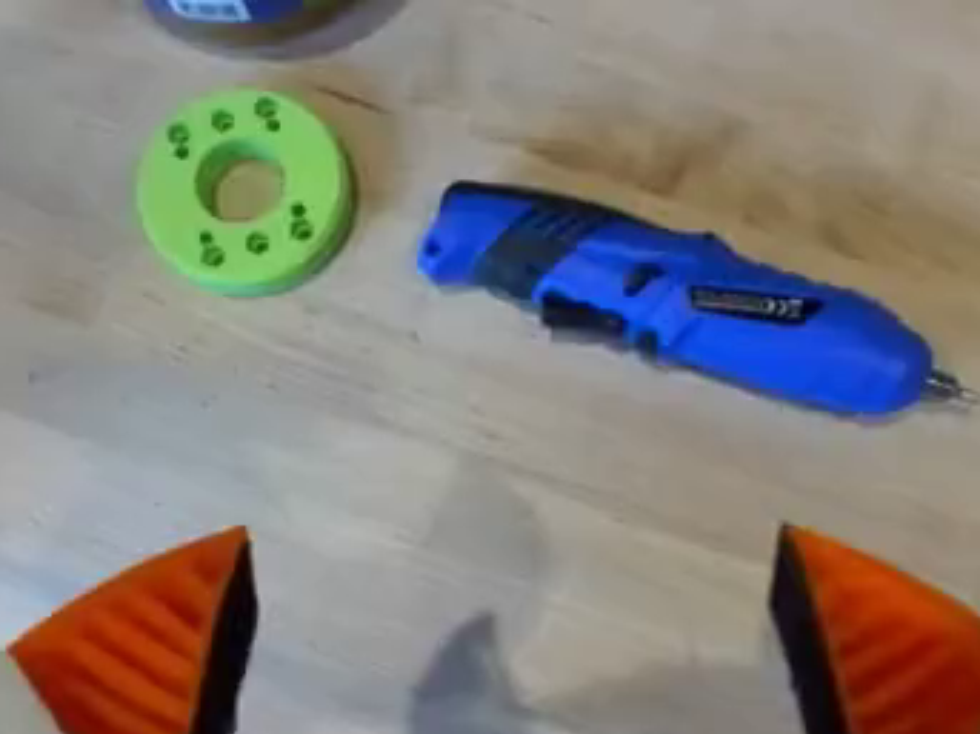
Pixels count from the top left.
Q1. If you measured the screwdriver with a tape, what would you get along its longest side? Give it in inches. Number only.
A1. 8.8

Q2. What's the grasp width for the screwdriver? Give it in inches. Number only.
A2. 2.1

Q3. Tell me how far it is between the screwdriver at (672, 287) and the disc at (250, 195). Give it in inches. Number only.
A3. 7.5

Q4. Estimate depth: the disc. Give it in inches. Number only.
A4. 17.9

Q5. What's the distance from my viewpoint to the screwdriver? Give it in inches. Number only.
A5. 15.8

